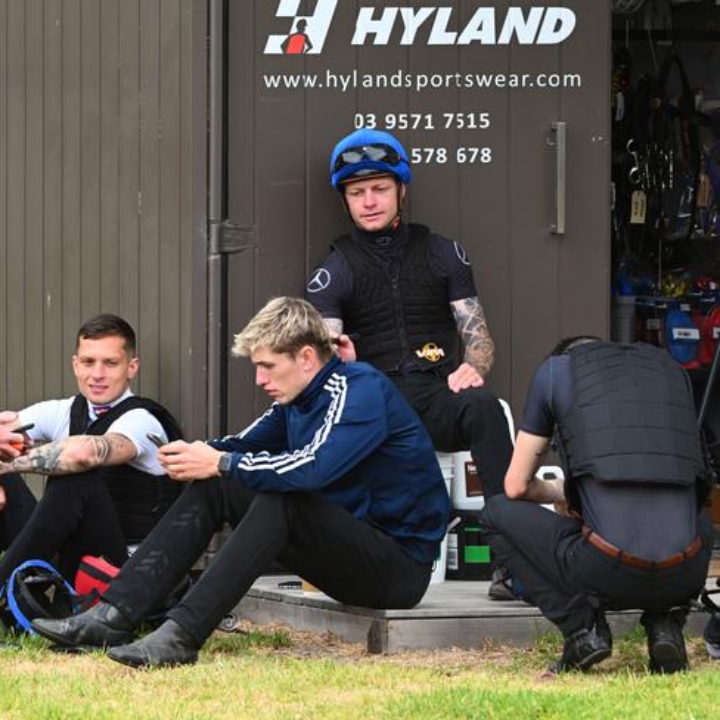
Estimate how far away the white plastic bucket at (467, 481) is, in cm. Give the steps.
Edge pixels: (467, 451), (466, 510)
True span: about 23.6 cm
Span in pixels = sqrt((467 - 466)^2 + (510 - 451)^2) = 59 px
Focal length: about 4100 px
Distance = focal length * true span / span in pixels = 4100 * 23.6 / 59 = 1640.0 cm
